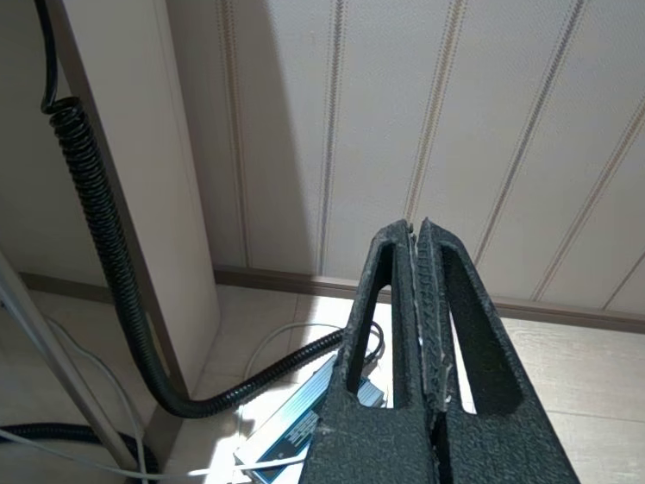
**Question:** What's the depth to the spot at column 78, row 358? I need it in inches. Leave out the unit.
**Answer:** 33.7

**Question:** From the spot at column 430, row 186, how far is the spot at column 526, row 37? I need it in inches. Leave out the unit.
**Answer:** 8.7

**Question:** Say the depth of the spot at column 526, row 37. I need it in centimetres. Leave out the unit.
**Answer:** 52.3

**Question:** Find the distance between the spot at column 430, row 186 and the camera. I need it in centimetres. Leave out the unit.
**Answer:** 69.3

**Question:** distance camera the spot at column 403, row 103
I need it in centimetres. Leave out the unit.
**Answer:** 61.1

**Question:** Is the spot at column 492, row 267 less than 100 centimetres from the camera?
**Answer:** Yes.

